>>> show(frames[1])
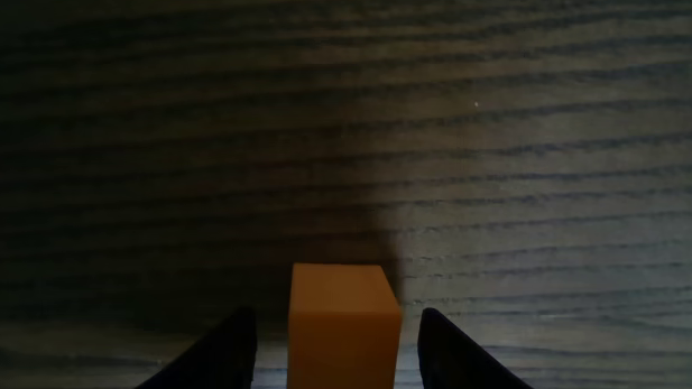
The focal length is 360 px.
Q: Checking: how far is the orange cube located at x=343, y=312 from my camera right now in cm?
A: 7.9
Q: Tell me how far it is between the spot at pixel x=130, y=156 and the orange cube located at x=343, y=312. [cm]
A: 7.0
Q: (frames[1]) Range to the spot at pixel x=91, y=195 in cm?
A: 9.7
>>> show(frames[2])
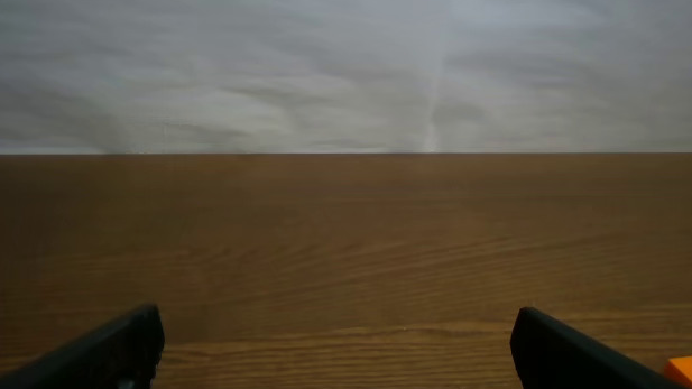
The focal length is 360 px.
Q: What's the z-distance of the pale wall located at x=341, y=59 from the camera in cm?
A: 57.9
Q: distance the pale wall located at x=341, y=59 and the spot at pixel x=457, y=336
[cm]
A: 44.0
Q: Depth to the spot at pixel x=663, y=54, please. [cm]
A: 65.5
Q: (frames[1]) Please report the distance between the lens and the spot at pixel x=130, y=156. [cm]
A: 9.6
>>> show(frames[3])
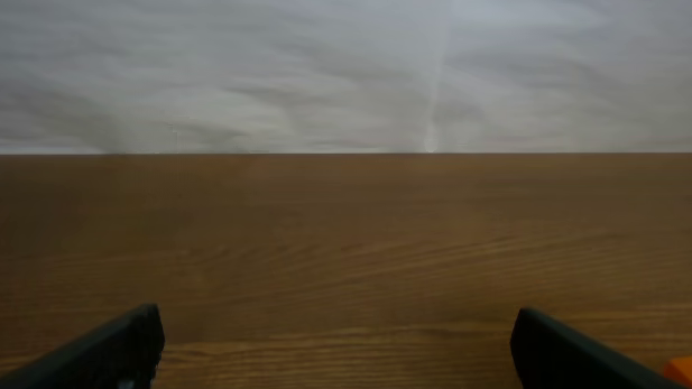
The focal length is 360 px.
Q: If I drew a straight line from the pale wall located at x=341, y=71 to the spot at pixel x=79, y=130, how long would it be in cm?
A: 43.7
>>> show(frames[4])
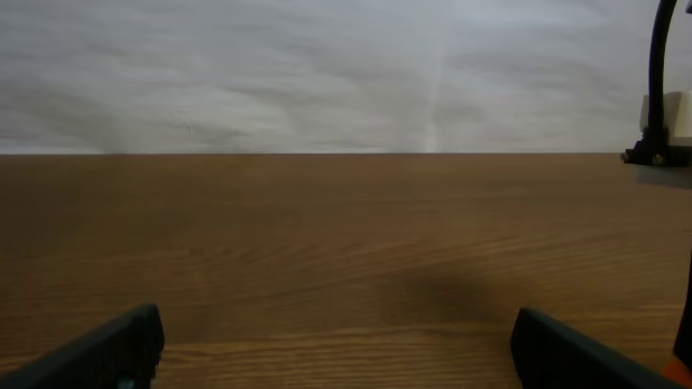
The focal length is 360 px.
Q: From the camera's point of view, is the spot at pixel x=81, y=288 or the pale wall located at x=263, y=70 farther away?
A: pale wall located at x=263, y=70
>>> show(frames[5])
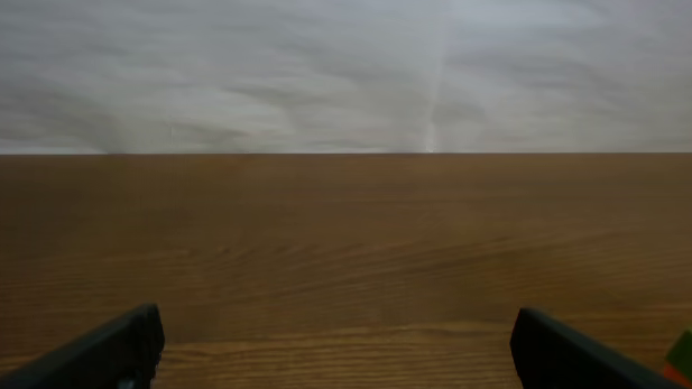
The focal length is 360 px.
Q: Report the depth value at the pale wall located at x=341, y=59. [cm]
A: 58.0
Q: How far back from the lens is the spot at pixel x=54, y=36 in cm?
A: 50.5
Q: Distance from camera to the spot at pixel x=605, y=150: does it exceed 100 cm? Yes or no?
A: No.
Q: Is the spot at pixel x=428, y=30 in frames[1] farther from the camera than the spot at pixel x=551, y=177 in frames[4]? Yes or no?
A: No.
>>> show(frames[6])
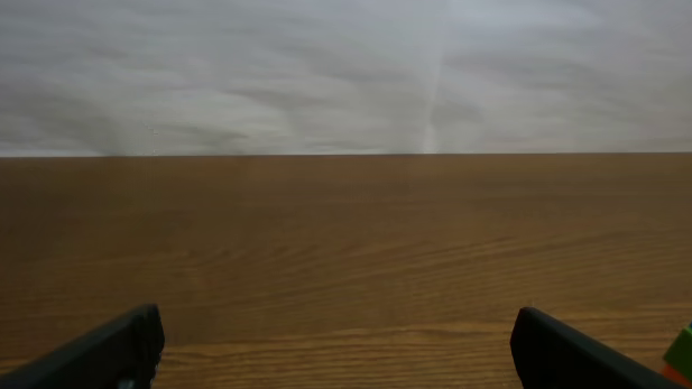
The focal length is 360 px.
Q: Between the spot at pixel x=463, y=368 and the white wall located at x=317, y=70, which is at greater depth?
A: white wall located at x=317, y=70
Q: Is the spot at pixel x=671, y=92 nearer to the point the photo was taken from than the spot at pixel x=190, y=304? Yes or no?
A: No.
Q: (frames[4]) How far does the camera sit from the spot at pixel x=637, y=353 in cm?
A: 31.6
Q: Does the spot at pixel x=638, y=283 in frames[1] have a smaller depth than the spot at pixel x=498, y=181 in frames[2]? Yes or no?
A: Yes.
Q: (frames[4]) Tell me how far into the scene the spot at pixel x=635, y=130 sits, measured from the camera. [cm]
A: 72.8
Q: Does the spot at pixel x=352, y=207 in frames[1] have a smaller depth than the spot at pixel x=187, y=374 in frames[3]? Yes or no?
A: Yes.
